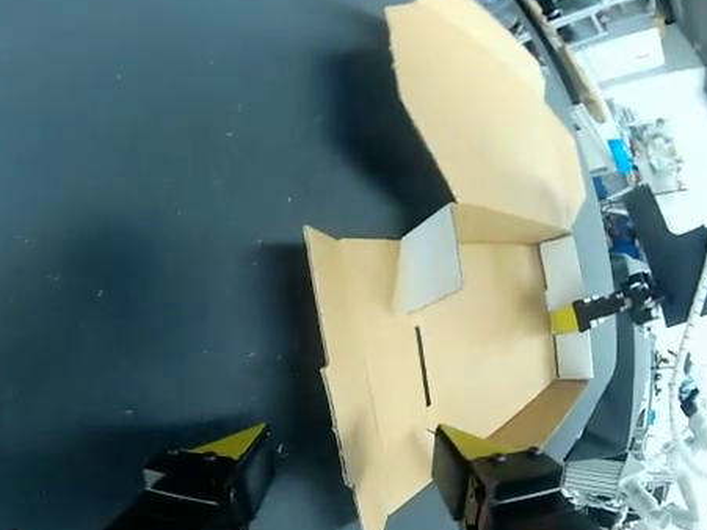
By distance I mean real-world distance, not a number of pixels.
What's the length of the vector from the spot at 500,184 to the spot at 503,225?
36 mm
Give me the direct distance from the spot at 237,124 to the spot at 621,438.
1373 mm
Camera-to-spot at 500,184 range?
170 mm
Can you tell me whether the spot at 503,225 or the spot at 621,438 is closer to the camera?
the spot at 503,225
